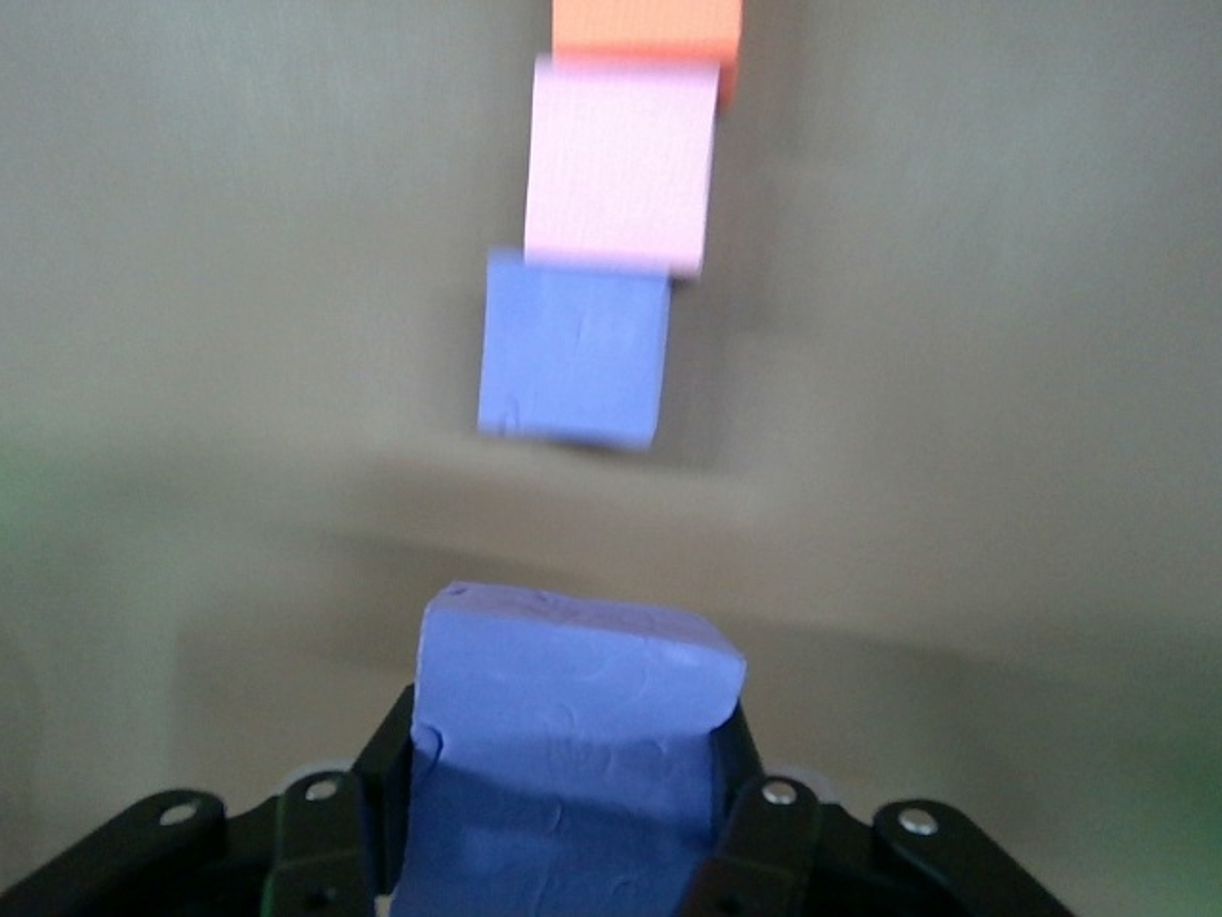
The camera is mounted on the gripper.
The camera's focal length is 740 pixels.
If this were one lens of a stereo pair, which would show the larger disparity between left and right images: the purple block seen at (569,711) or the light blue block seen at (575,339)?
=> the purple block
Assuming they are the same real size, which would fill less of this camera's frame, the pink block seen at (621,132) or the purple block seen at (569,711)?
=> the pink block
